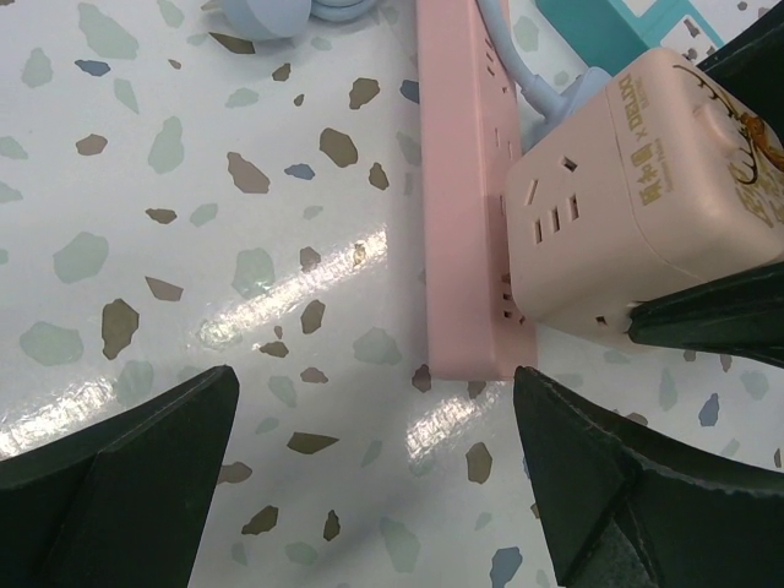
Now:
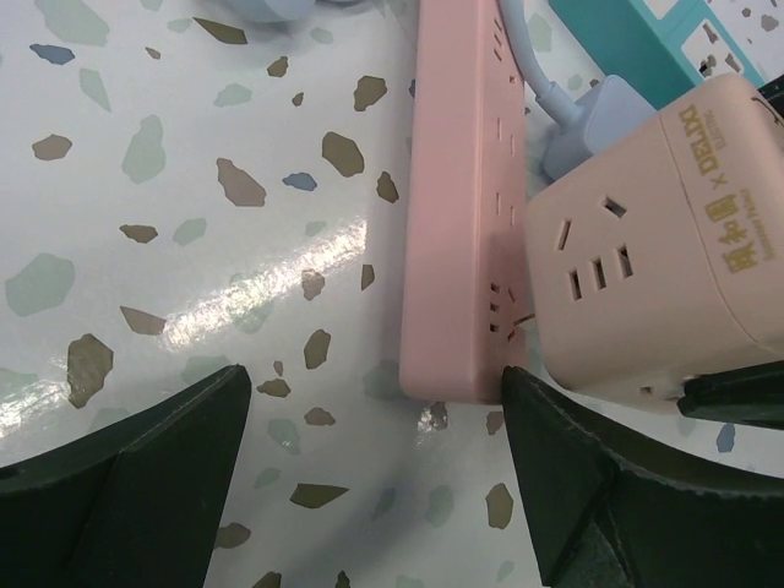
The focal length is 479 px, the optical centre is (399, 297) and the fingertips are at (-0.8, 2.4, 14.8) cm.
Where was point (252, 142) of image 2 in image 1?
[258, 138]
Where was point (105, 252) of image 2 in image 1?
[133, 232]
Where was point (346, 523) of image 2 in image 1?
[336, 469]
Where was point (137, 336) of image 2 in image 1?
[159, 301]
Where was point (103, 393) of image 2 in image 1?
[130, 348]
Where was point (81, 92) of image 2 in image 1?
[115, 98]
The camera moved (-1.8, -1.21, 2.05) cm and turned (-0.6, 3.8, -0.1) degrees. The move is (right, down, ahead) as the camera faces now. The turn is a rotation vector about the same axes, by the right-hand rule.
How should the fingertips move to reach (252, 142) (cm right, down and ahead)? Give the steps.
In image 1: (258, 138)
Lens distortion: small
Without the rotation = (258, 138) rotated by (0.6, -3.8, 0.1) degrees = (222, 129)
Shift in x = 222 − 252 = -30 px
Pixels from centre = 222 − 399 = -177 px
Depth = (focal length × move right − pixels from centre × move ahead) ÷ shift = (479 × (-1.8) − (-177) × 2.05) ÷ (-30) = (-862.2 − (-362.85)) ÷ (-30) = -499.35 ÷ (-30) = 16.6 cm
Right of the camera = (x − centre x) × depth ÷ focal length = (252 − 399) × 16.6 ÷ 479 = -5.1 cm
Down from the camera = (y − centre y) × depth ÷ focal length = (142 − 297) × 16.6 ÷ 479 = -5.4 cm
Offset = (right, down, depth) − fingertips = (-5.1, -5.4, 16.6) − (-0.8, 2.4, 14.8) = (-4.3, -7.8, 1.8) cm
Between the fingers? no
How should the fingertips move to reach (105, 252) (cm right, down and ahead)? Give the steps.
In image 1: (133, 232)
Lens distortion: small
Without the rotation = (133, 232) rotated by (0.6, -3.8, 0.1) degrees = (89, 224)
Shift in y = 224 − 252 = -28 px
Pixels from centre = 224 − 297 = -73 px
Depth = (focal length × move down − pixels from centre × move ahead) ÷ shift = (479 × (-1.21) − (-73) × 2.05) ÷ (-28) = (-579.59 − (-149.65)) ÷ (-28) = -429.94 ÷ (-28) = 15.4 cm
Right of the camera ≈ -9.6 cm
Down from the camera ≈ -1.5 cm
Offset = (right, down, depth) − fingertips = (-9.6, -1.5, 15.4) − (-0.8, 2.4, 14.8) = (-8.8, -3.9, 0.6) cm
Between the fingers? no
